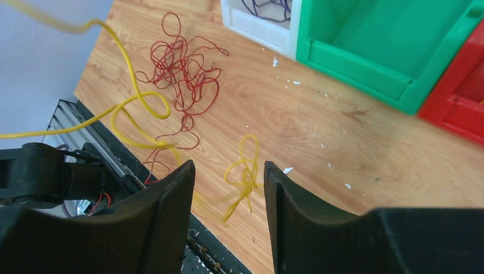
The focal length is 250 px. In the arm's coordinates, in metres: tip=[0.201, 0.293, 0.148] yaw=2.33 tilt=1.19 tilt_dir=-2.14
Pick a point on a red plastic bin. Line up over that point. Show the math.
Red plastic bin: at (452, 108)
Going straight down, the gripper lands at: (300, 182)
Error right in the image: about 0.127 m
Error up in the image: about 0.042 m
Image right, in the arm's axes = (cos(yaw), sin(yaw)) = (cos(2.33), sin(2.33)) = (-0.688, 0.725)
Image up, in the arm's axes = (-sin(yaw), cos(yaw)) = (-0.725, -0.688)
Move = error right * image right + error up * image up = 0.127 * (-0.688, 0.725) + 0.042 * (-0.725, -0.688) = (-0.118, 0.063) m
Goal = tip + move = (0.201, 0.293) + (-0.118, 0.063) = (0.083, 0.356) m
Length of the move = sqrt((-0.118)^2 + 0.063^2) = 0.134 m
Lined up to begin with (within 0.02 m)? 0.134 >= 0.02, so no
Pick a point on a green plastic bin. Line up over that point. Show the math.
Green plastic bin: at (383, 44)
Going straight down, the gripper lands at: (300, 182)
Error right in the image: about 0.096 m
Error up in the image: about 0.128 m
Image right, in the arm's axes = (cos(yaw), sin(yaw)) = (cos(2.33), sin(2.33)) = (-0.688, 0.725)
Image up, in the arm's axes = (-sin(yaw), cos(yaw)) = (-0.725, -0.688)
Move = error right * image right + error up * image up = 0.096 * (-0.688, 0.725) + 0.128 * (-0.725, -0.688) = (-0.159, -0.018) m
Goal = tip + move = (0.201, 0.293) + (-0.159, -0.018) = (0.042, 0.275) m
Length of the move = sqrt((-0.159)^2 + (-0.018)^2) = 0.160 m
Lined up to begin with (within 0.02 m)? 0.160 >= 0.02, so no
